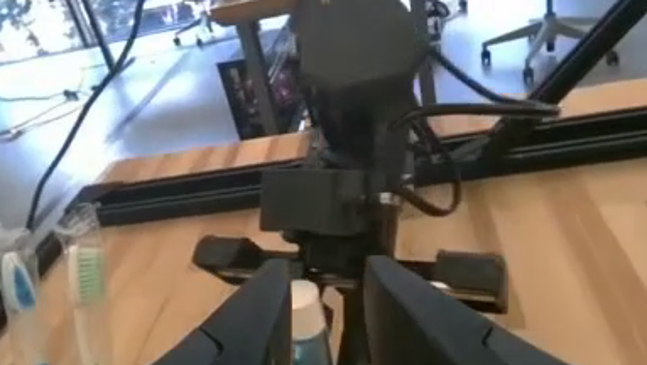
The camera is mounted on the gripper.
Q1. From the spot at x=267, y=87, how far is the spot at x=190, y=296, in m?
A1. 1.429 meters.

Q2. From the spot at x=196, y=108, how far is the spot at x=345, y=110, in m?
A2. 3.037 meters.

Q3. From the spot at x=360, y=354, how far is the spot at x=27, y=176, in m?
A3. 3.208 meters.

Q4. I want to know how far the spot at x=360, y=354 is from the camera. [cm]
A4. 29.3 centimeters.

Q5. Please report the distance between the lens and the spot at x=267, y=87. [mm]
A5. 1878 millimeters.

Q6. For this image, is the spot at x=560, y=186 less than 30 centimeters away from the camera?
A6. No.

